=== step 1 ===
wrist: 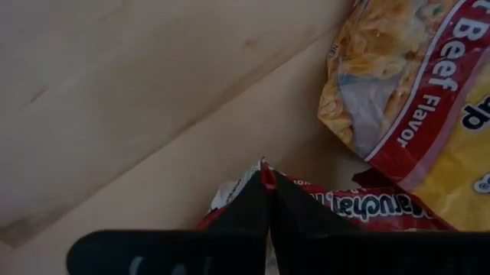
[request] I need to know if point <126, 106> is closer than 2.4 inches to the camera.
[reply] No
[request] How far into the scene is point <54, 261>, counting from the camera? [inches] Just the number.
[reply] 5.4
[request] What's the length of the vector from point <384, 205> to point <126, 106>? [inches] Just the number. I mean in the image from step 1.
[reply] 4.8
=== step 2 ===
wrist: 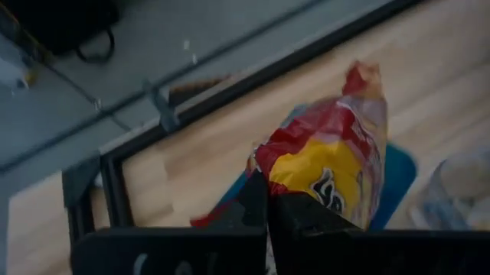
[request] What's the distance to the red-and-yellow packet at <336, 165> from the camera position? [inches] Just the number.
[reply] 3.9
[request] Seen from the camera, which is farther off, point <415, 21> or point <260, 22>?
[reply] point <260, 22>
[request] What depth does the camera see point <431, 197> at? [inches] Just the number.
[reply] 10.1
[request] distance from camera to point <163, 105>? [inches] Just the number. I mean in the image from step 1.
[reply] 4.7
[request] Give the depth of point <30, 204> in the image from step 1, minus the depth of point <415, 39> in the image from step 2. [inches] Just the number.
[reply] -9.0
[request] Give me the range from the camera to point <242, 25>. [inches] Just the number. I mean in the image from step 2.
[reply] 64.4
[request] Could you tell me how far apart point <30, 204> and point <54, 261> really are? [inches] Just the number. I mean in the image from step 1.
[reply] 1.5
